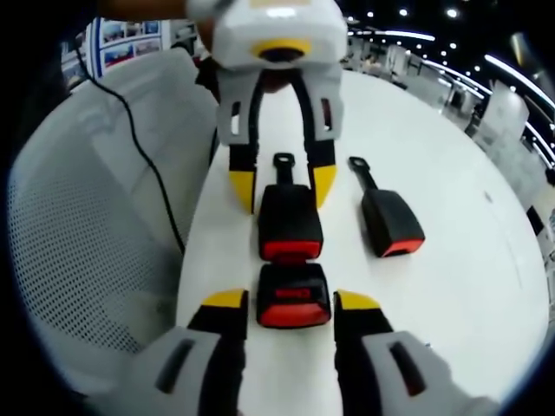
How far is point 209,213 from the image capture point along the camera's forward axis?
7.06 inches

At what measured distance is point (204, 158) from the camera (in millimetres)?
244

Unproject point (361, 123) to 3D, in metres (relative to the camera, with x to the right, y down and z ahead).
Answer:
(0.173, -0.197, 0.348)

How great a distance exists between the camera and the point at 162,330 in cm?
11.1

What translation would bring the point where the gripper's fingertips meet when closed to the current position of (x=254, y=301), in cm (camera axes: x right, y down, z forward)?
(-2.6, 0.8, 0.4)

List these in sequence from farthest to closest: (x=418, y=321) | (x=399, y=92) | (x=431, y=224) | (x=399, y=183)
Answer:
(x=399, y=92) > (x=399, y=183) > (x=431, y=224) > (x=418, y=321)

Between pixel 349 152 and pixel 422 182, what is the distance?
0.14m

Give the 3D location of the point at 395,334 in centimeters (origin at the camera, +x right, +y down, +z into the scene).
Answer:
(4.9, 5.4, 5.6)

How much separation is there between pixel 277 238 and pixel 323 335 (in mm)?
84

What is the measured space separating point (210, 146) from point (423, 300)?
344mm

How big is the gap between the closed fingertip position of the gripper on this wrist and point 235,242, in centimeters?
6.8

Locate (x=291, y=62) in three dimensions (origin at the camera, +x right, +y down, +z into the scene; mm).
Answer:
(6, -99, 92)

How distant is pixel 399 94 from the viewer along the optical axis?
2.609 ft

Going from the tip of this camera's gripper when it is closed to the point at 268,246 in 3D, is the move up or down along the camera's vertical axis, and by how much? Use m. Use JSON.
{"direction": "up", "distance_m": 0.037}

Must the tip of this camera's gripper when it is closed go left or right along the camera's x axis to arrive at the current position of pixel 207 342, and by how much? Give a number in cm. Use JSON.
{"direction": "left", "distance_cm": 3.2}

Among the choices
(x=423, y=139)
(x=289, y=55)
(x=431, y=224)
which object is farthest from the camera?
(x=423, y=139)

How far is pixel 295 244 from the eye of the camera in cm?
13.0

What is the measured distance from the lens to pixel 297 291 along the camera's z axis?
0.11m

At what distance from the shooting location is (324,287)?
112mm

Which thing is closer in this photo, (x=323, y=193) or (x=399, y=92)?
(x=323, y=193)

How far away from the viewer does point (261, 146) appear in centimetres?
25.9

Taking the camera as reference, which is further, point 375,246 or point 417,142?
point 417,142

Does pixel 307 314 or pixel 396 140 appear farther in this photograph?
pixel 396 140

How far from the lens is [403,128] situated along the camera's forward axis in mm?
378

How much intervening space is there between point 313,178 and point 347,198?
0.228 ft

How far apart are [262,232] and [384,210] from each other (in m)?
0.11

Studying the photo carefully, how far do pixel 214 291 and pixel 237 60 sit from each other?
172 mm
